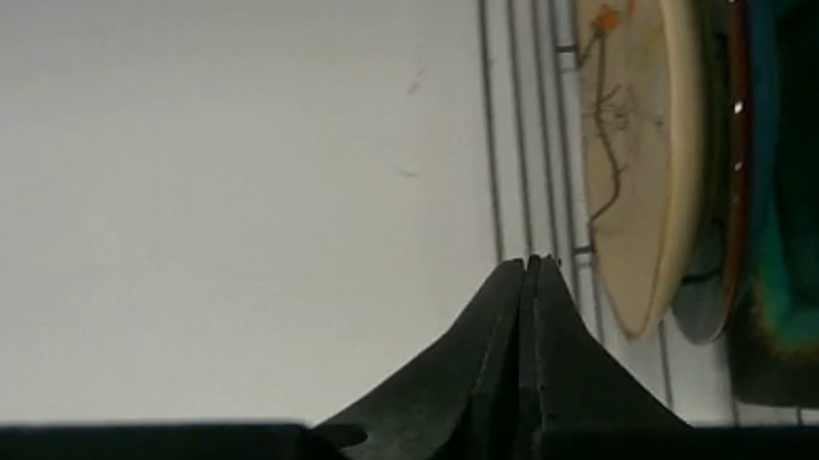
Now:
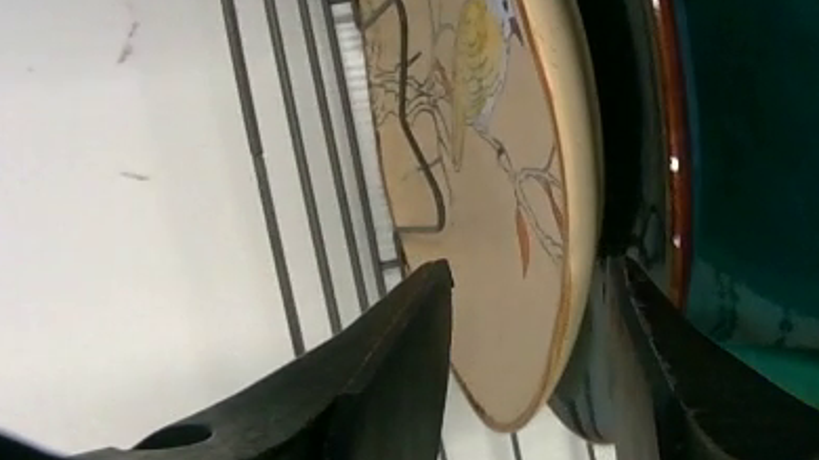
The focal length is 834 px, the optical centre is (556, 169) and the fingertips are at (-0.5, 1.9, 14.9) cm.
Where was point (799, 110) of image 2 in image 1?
out of view
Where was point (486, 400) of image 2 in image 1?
[627, 320]
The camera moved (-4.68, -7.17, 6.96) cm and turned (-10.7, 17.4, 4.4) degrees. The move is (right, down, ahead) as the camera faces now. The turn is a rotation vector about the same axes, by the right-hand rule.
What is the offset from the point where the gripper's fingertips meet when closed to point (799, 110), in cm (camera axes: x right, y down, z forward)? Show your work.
Same point in image 1: out of view, so can't triangulate
Depth ≈ 22.5 cm
Right of the camera = (x − centre x) × depth / focal length = (799 − 556) × 22.5 / 834 = 6.6 cm
Down from the camera = (y − centre y) × depth / focal length = (110 − 169) × 22.5 / 834 = -1.6 cm
From the fingertips = (right, down, depth) − fingertips = (6.6, -1.6, 22.5) − (-0.5, 1.9, 14.9) = (7.1, -3.5, 7.6) cm
Between the fingers? no
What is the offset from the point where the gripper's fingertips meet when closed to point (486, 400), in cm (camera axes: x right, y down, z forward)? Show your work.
Same point in image 1: (627, 320)
Lens distortion: small
Corrected for the turn = (627, 320) rotated by (10.7, -17.4, -4.4) degrees = (377, 167)
Shift in y = 167 − 400 = -233 px
Pixels from centre = 167 − 169 = -2 px
Depth = (focal length × move down − pixels from centre × move ahead) / shift = (834 × (-7.17) − (-2) × 6.96) / (-233) = (-5979.78 − (-13.92)) / (-233) = -5965.86 / (-233) = 25.6 cm
Right of the camera = (x − centre x) × depth / focal length = (486 − 556) × 25.6 / 834 = -2.1 cm
Down from the camera = (y − centre y) × depth / focal length = (400 − 169) × 25.6 / 834 = 7.1 cm
From the fingertips = (right, down, depth) − fingertips = (-2.1, 7.1, 25.6) − (-0.5, 1.9, 14.9) = (-1.6, 5.2, 10.7) cm
Between the fingers? no
